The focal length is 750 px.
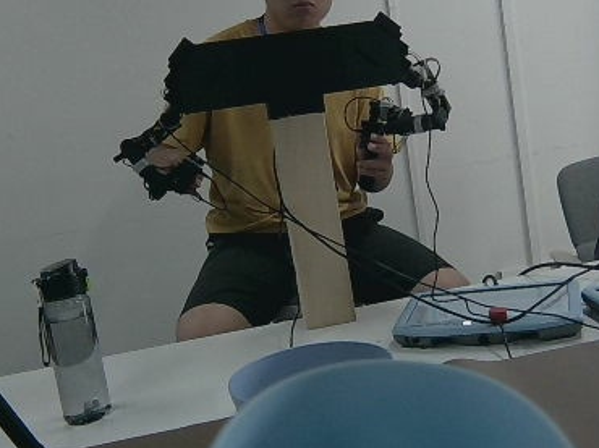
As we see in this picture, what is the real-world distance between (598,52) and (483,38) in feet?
1.499

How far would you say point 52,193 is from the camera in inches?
100.04

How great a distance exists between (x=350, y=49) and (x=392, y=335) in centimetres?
50.9

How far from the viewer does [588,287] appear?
50.40 inches

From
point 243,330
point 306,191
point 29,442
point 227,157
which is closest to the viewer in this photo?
point 29,442

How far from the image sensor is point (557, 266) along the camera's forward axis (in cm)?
147.8

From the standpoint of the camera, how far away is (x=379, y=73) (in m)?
1.350

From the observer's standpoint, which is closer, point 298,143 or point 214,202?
point 298,143

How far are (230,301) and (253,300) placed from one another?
0.170 feet

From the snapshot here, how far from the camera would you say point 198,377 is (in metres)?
1.233

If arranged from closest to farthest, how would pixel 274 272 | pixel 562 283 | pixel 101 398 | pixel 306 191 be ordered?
pixel 101 398 → pixel 562 283 → pixel 306 191 → pixel 274 272

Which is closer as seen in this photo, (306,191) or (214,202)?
(306,191)

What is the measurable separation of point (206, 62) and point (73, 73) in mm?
1342

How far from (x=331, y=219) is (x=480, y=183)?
4.972ft

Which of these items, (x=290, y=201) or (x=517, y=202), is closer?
(x=290, y=201)

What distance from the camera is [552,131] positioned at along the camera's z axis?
2.764 meters

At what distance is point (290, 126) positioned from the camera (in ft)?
4.420

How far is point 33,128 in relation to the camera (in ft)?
8.223

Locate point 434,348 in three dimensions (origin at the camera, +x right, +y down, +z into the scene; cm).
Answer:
(20.9, 19.3, 116.3)

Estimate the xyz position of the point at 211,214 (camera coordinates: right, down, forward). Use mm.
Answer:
(-222, -25, 1916)

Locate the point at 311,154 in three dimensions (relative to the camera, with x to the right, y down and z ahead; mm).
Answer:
(22, -126, 1356)

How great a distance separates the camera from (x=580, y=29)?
2.733m

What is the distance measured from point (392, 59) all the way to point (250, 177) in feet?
1.864
